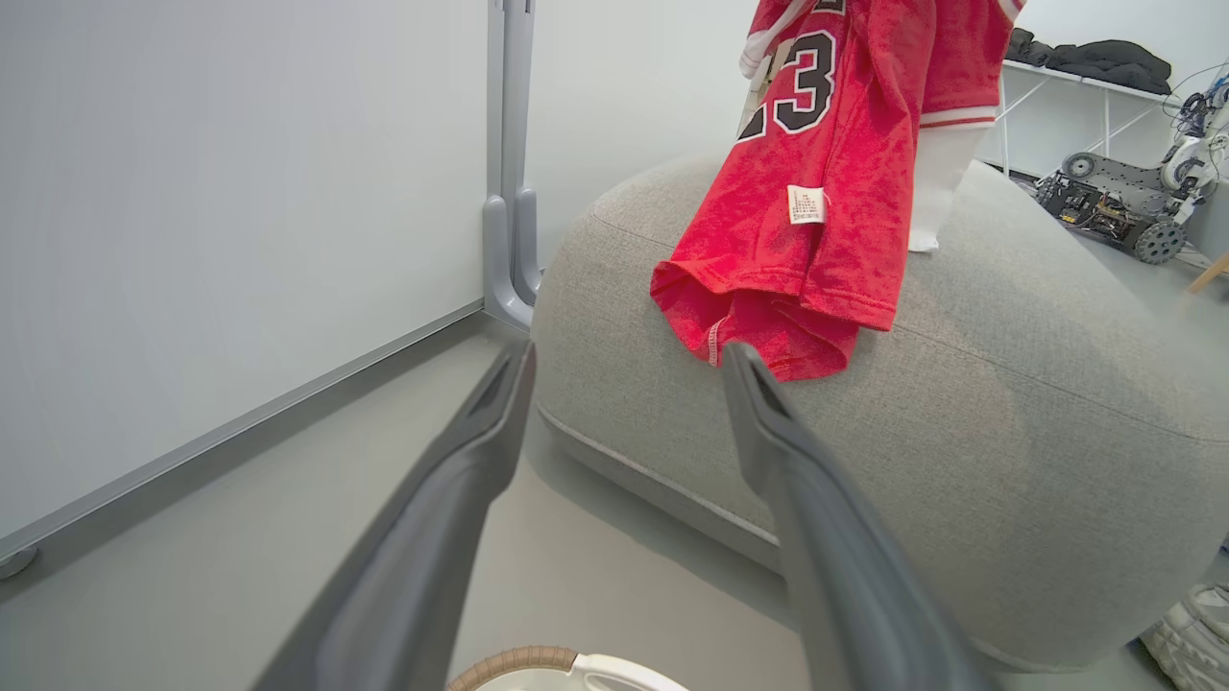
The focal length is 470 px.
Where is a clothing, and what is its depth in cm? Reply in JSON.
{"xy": [816, 145], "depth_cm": 32.1}
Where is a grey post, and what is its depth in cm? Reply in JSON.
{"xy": [510, 192], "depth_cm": 69.8}
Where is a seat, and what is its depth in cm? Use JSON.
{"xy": [1007, 432], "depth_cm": 29.9}
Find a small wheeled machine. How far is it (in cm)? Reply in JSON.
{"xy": [1114, 201], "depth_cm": 214.2}
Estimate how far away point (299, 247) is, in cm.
45.8
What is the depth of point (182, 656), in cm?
35.2
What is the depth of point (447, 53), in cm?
51.6
